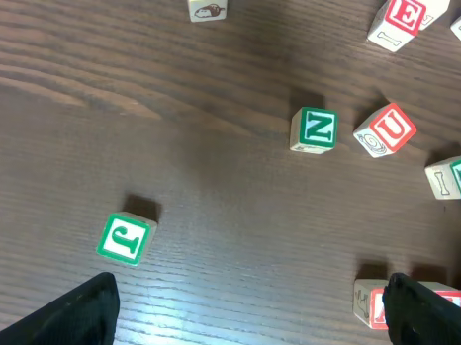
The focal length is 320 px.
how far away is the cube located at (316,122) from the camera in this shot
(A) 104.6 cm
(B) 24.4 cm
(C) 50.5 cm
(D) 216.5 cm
(B)
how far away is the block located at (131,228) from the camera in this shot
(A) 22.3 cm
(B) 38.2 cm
(A)
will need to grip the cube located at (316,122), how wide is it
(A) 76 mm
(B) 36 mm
(B)
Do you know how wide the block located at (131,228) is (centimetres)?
3.2 cm
